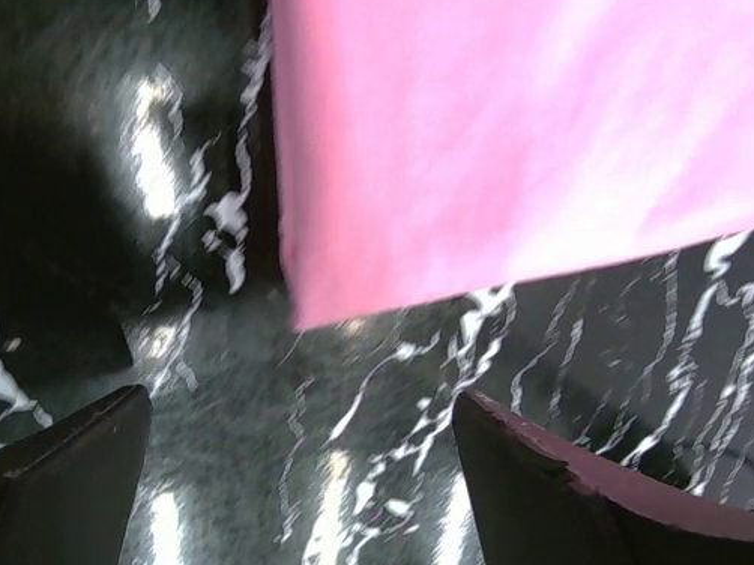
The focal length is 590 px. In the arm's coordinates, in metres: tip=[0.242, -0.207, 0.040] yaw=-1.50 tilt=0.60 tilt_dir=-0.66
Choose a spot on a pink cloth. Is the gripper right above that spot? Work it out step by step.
Pink cloth: pixel (491, 125)
Spot straight below the gripper: (257, 355)
Offset right in the picture ≈ 0.067 m
Offset up in the picture ≈ 0.064 m
Picture right, in the arm's axes = (cos(yaw), sin(yaw)) = (cos(-1.50), sin(-1.50)) = (0.071, -0.997)
Picture up, in the arm's axes = (-sin(yaw), cos(yaw)) = (0.997, 0.071)
Move = offset right × picture right + offset up × picture up = 0.067 × (0.071, -0.997) + 0.064 × (0.997, 0.071) = (0.069, -0.062) m
Target = tip + move = (0.242, -0.207) + (0.069, -0.062) = (0.311, -0.269) m
Distance to move = √(0.069² + (-0.062)²) = 0.093 m
Lined up (within 0.02 m)? 0.093 ≥ 0.02, so no
